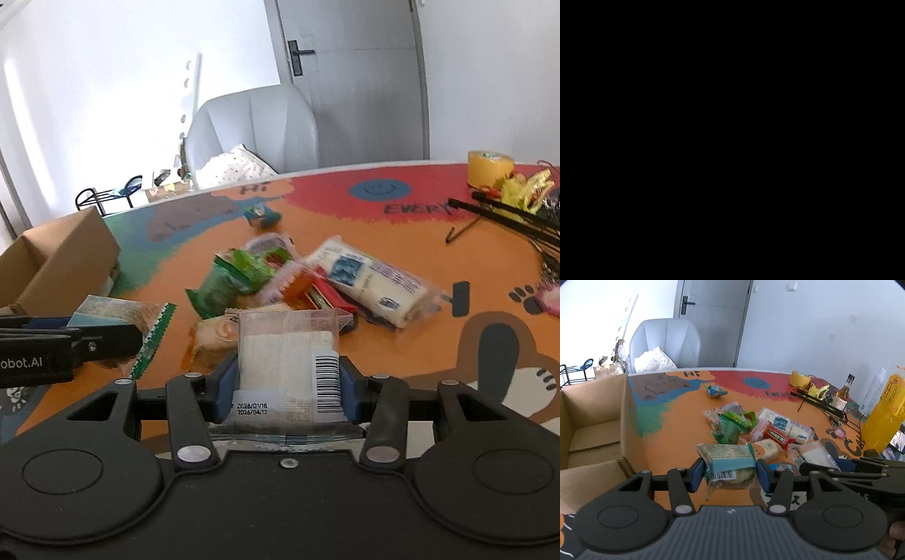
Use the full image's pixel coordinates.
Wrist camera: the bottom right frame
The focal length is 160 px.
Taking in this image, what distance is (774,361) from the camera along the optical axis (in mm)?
1329

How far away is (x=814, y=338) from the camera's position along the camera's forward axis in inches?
33.96

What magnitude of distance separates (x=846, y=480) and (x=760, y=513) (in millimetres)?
110

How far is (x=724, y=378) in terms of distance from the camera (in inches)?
20.26

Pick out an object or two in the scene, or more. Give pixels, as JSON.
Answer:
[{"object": "cardboard box", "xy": [592, 418]}]

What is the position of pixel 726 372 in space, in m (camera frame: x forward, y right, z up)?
(0.566, -0.016, 0.191)

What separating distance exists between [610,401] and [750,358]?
5.672 ft

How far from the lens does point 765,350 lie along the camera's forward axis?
1.443 metres

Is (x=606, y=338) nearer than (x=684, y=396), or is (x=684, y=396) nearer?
(x=684, y=396)

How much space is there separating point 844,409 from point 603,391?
2.467ft

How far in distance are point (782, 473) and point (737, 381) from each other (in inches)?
17.70

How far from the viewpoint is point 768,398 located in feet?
1.505

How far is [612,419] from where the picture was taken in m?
0.265

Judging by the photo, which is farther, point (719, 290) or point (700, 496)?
point (719, 290)

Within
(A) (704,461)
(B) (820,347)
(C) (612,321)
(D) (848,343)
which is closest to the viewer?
(A) (704,461)

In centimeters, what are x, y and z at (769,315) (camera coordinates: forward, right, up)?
(126.1, 37.6, 105.2)

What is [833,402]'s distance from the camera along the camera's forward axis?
496 millimetres

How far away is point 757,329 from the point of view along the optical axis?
150.5cm
